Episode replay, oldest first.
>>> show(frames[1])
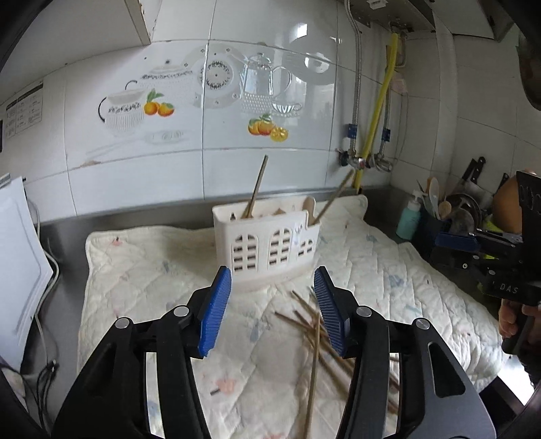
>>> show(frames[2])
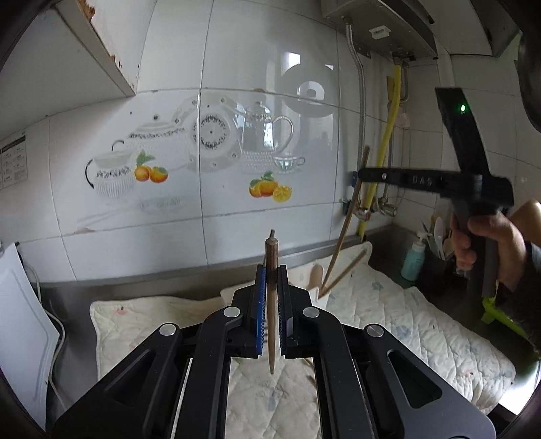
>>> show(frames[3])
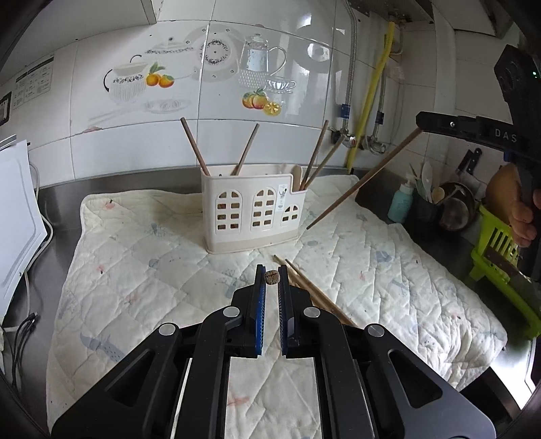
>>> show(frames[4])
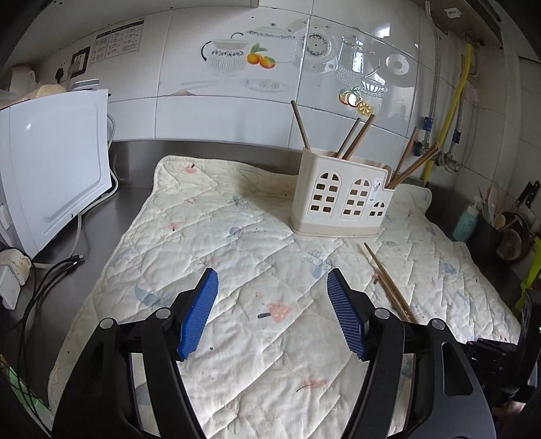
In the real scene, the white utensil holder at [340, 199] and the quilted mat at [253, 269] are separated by 18.4 centimetres, point to point.
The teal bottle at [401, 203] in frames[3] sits 55.8 centimetres from the camera.
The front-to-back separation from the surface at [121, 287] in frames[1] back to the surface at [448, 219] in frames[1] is 16.4 centimetres.
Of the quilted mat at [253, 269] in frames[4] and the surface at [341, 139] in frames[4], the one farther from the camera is the surface at [341, 139] in frames[4].
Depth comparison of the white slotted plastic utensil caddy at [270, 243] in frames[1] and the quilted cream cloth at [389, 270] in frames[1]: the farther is the quilted cream cloth.
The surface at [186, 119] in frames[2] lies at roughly 32.2 centimetres from the camera.
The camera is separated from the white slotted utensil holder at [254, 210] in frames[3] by 35.0 centimetres.
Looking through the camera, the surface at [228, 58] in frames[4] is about 35.3 centimetres away.
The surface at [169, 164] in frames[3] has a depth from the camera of 42.5 centimetres.
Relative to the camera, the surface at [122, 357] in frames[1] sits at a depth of 4.4 centimetres.
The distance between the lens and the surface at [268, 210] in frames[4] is 42.2 centimetres.
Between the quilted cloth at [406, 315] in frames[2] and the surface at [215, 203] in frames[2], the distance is 51.6 centimetres.
